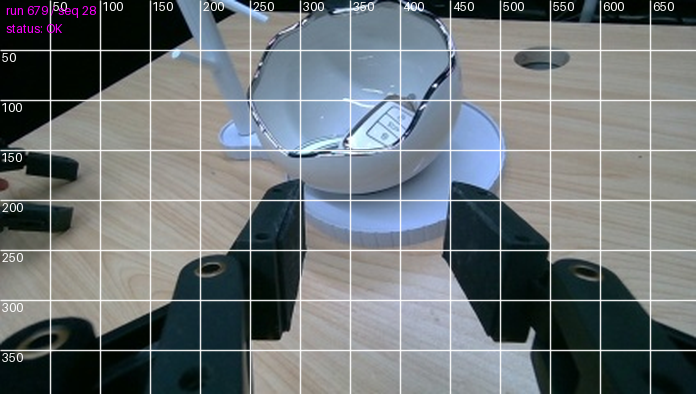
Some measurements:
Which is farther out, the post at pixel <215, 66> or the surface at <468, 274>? The post at pixel <215, 66>
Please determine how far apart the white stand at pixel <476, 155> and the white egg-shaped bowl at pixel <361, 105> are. Approximately 9.3 centimeters
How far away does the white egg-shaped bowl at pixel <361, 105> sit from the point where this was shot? Approximately 27.3 centimeters
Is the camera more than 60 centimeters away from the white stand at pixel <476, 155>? No
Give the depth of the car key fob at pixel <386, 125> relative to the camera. Approximately 24.3 centimeters
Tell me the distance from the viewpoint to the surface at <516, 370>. Approximately 17.0 centimeters
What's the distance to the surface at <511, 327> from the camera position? Approximately 8.0 centimeters
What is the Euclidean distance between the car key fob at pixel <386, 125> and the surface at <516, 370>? Approximately 16.1 centimeters
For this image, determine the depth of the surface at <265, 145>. Approximately 22.1 centimeters
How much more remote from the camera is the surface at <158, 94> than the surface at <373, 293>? Approximately 26.6 centimeters
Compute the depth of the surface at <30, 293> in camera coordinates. Approximately 26.9 centimeters
